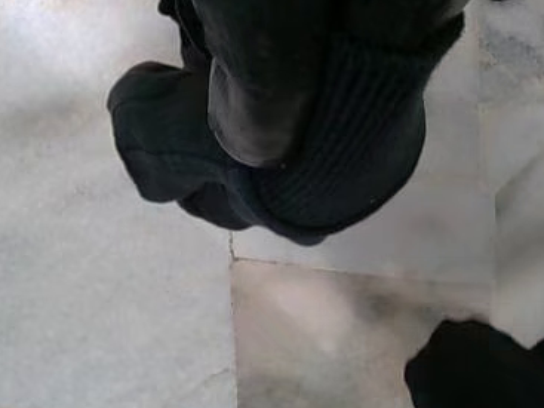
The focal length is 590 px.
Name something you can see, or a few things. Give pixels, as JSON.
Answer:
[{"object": "dark cloth", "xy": [269, 153]}]

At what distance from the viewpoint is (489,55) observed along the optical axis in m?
0.630

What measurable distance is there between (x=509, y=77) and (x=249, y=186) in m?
0.595

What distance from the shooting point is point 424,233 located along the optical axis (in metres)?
0.651

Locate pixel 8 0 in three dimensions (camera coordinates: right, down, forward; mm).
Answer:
(-253, -195, 578)

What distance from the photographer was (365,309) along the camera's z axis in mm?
658

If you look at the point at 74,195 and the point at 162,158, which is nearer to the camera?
the point at 162,158

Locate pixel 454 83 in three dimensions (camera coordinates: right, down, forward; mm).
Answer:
(196, -129, 630)

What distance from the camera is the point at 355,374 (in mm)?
670

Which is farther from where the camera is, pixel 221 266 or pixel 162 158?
pixel 221 266

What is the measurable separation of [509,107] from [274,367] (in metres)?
0.384

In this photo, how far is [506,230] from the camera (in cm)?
66.3

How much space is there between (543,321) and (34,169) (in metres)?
0.587

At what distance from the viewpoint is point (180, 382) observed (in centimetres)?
64.9

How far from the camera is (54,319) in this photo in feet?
2.056

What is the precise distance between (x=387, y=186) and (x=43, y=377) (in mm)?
617

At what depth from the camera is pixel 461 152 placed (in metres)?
0.642
